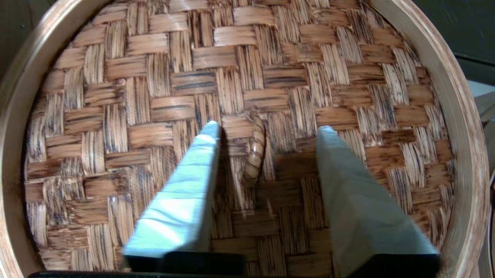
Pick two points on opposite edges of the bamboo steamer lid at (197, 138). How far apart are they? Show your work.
Real size ≈ 25.3 cm
Edge pixels: (25, 138), (449, 138)
Size in the image = 449 − 25 = 424 px
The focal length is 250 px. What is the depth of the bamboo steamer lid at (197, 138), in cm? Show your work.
Depth = focal length × real size / size in the image = 250 × 25.3 / 424 = 14.9 cm
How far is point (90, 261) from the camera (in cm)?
13.3
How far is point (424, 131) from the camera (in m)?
0.152
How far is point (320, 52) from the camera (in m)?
0.148
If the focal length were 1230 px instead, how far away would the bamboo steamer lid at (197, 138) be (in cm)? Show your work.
Depth = focal length × real size / size in the image = 1230 × 25.3 / 424 = 73.4 cm
